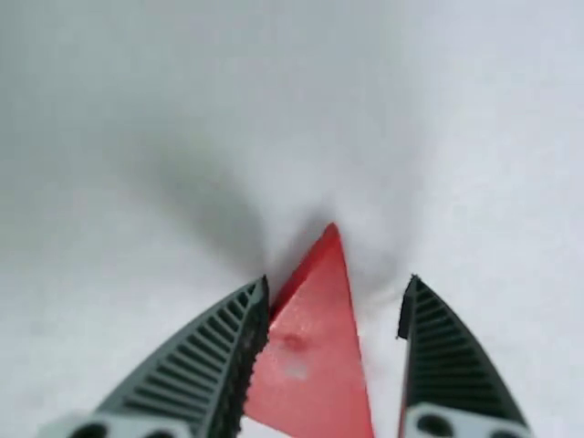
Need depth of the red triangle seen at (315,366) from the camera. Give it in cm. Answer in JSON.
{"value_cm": 13.5}

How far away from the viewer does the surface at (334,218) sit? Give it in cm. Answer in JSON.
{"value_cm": 12.7}

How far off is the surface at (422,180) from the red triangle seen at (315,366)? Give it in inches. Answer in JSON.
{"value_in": 2.7}

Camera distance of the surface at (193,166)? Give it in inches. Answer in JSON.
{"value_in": 4.7}

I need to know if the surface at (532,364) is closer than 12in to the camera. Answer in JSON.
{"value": true}

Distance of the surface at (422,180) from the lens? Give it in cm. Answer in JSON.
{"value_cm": 12.3}

